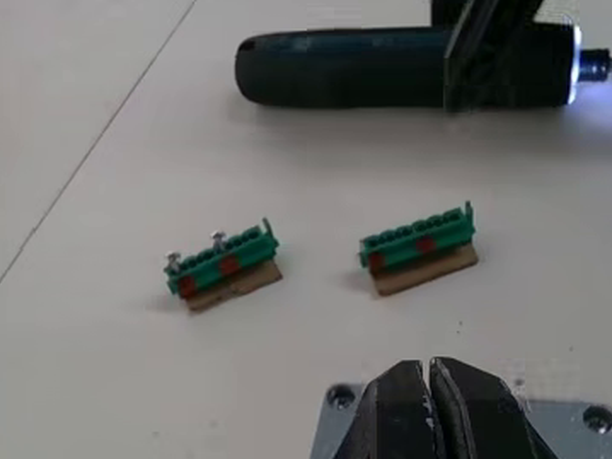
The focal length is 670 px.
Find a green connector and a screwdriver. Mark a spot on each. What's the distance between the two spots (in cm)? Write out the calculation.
Green connector: at (450, 229), depth ≈ 26.6 cm
Screwdriver: at (311, 67), depth ≈ 32.9 cm
Gap across the image ≈ 10.8 cm
Depth gap = 32.9 - 26.6 = 6.3 cm
Total distance = sqrt(gap across the image^2 + depth gap^2) = sqrt(10.8^2 + 6.3^2) = 12.5 cm
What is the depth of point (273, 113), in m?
0.36
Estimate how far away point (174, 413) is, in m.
0.25
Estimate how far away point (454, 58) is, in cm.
29.9
